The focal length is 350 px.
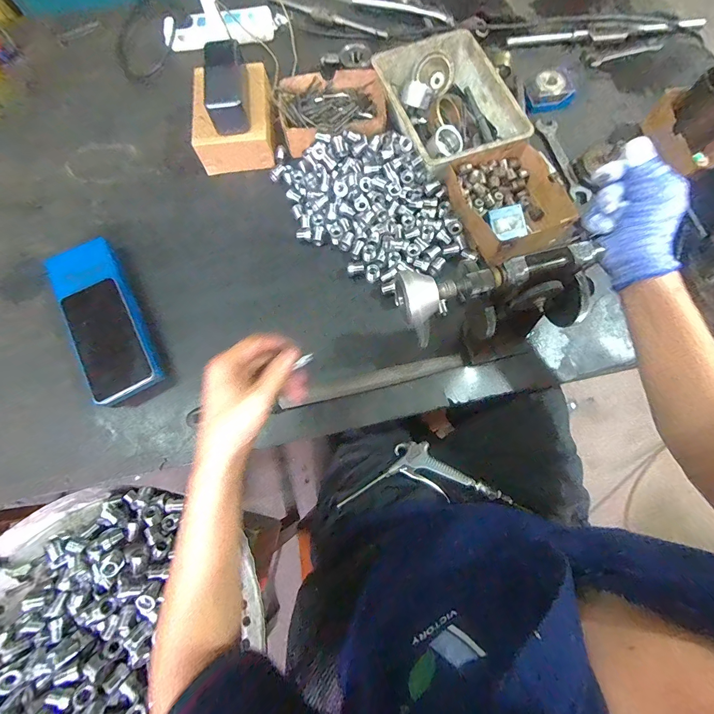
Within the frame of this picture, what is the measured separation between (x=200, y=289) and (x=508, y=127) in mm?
540

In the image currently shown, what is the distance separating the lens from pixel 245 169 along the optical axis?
1.931 feet

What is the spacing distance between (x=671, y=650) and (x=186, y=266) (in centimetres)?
61.1

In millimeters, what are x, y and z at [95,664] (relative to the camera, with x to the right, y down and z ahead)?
(-289, 340, 381)

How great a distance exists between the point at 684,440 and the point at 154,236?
0.74 meters

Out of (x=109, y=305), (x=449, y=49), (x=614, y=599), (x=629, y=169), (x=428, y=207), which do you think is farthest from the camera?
(x=449, y=49)

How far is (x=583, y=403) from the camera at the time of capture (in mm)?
1037

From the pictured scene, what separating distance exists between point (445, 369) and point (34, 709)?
591mm

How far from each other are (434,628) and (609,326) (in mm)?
464

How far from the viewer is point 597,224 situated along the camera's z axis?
0.37 m

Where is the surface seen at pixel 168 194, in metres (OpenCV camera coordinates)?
(-0.320, -0.277, 0.587)

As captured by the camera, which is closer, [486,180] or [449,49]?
[486,180]

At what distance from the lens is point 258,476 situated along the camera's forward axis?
94.5cm

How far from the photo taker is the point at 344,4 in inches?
28.02

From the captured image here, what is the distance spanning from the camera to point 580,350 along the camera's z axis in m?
0.48

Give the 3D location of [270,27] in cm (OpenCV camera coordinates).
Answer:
(-17.1, -65.4, 68.7)

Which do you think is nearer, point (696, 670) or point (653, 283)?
point (696, 670)

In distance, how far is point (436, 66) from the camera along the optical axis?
59.5cm

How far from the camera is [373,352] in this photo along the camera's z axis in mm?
475

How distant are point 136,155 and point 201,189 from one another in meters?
0.14

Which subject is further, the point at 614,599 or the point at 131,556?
the point at 131,556

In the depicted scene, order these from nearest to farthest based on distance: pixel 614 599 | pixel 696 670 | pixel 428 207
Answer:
pixel 696 670 → pixel 614 599 → pixel 428 207

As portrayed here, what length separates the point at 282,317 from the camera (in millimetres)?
486
